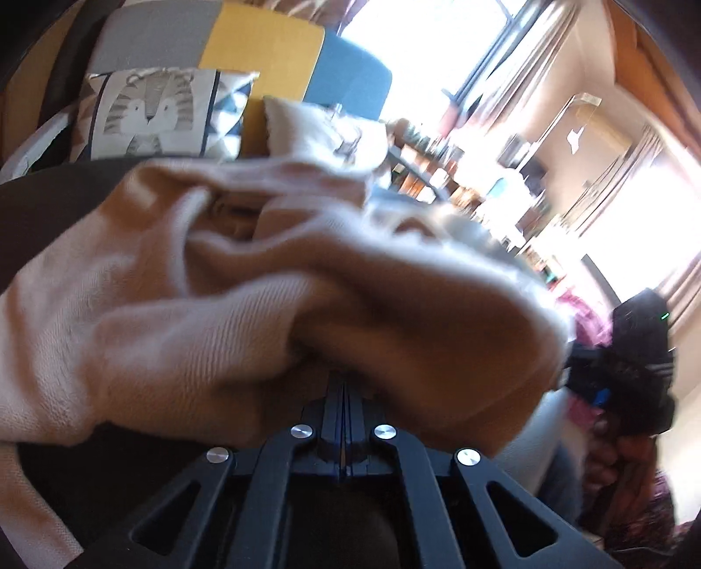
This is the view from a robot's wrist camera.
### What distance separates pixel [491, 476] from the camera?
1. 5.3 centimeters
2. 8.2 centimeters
1. 5.3 centimeters

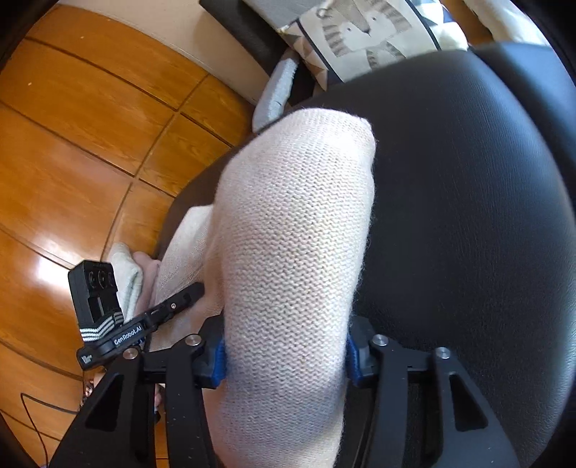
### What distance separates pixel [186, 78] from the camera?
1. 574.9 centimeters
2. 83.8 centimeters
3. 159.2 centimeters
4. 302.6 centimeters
2. 83.8 centimeters

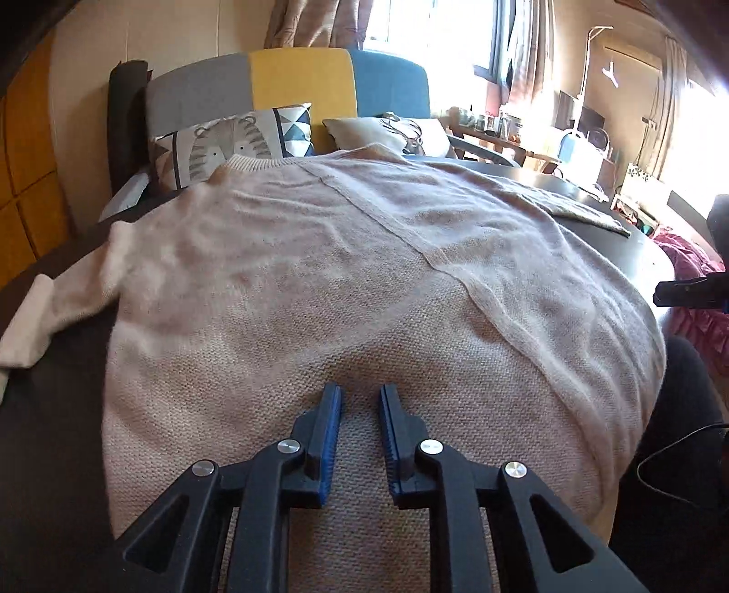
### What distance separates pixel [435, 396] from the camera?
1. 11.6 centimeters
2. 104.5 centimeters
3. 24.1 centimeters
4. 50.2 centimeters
1. 11.6 centimeters

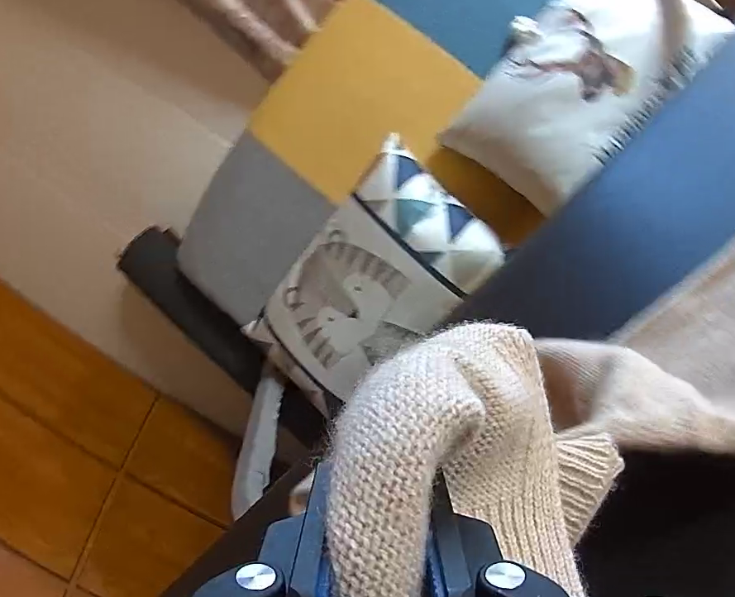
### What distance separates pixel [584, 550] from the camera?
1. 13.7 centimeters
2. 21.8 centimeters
2. 21.8 centimeters

